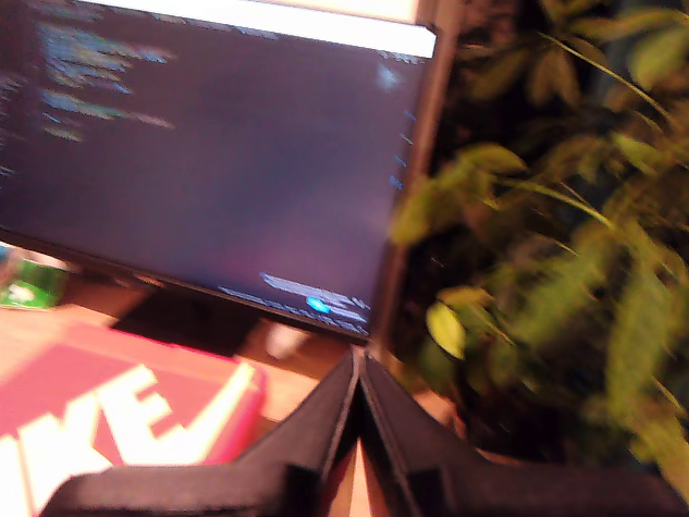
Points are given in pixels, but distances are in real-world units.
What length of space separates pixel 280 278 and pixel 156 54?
0.258m

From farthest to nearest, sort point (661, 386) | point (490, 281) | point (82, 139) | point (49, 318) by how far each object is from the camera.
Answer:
point (49, 318) → point (82, 139) → point (490, 281) → point (661, 386)

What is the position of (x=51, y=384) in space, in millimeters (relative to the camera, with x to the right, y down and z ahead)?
(-255, 110, 437)

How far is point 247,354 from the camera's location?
2.205 feet

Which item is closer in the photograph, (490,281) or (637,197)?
(637,197)

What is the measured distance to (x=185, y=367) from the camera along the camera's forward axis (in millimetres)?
477

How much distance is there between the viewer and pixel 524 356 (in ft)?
1.504

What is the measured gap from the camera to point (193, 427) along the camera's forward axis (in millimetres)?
417

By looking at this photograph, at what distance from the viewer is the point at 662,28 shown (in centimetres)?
43.3

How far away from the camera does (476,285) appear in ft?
1.637

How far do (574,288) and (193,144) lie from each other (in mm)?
393

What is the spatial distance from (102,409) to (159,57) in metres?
0.339

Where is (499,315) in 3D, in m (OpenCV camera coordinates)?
(0.145, 0.053, 0.465)

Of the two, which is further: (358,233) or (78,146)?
(78,146)

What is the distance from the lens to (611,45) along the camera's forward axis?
46.8 centimetres

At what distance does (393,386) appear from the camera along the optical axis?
0.355ft

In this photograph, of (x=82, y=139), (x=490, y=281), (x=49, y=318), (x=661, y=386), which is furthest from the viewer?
(x=49, y=318)

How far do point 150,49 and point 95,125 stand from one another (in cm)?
11.0

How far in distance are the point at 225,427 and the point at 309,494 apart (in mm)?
383

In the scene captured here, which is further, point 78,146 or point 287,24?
point 78,146

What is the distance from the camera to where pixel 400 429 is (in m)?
0.090

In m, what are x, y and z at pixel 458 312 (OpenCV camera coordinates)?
(0.114, 0.055, 0.494)

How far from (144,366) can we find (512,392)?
399 millimetres
